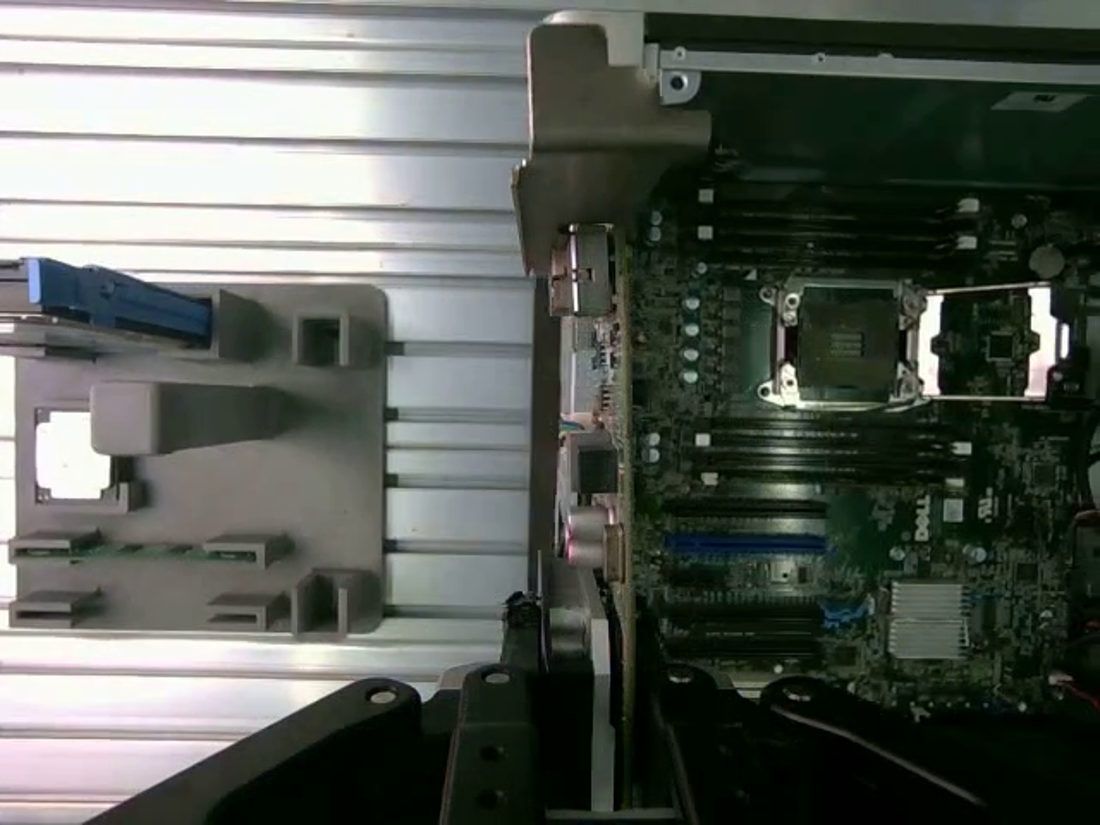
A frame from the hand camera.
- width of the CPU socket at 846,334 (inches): 3.2
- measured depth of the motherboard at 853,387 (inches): 15.3
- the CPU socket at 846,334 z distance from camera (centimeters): 38.7
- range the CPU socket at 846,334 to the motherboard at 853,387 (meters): 0.031
